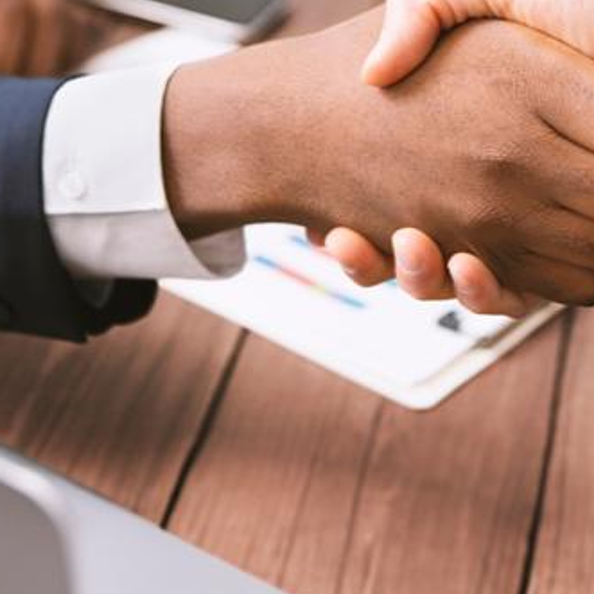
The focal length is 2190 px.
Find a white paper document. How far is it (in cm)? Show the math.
Pixel: (356, 322)
Edges: (162, 282), (492, 361)
Span in pixels = √((492 - 162)² + (361 - 282)²) = 339 px
Actual span ≈ 16.4 cm
Depth = focal length × actual span / span in pixels = 2190 × 16.4 / 339 = 105.9 cm
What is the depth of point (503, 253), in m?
1.034
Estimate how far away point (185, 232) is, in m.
1.043
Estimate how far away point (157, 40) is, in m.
1.252
